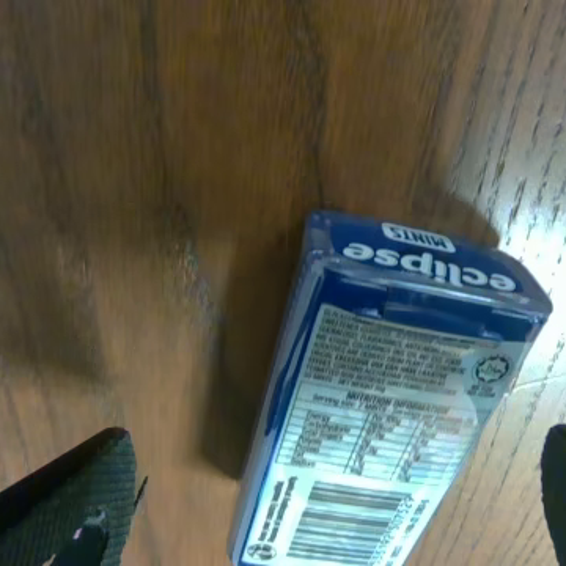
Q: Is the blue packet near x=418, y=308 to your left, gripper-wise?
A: no
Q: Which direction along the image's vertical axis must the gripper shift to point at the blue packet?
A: up
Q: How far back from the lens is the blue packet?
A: about 7.2 centimetres
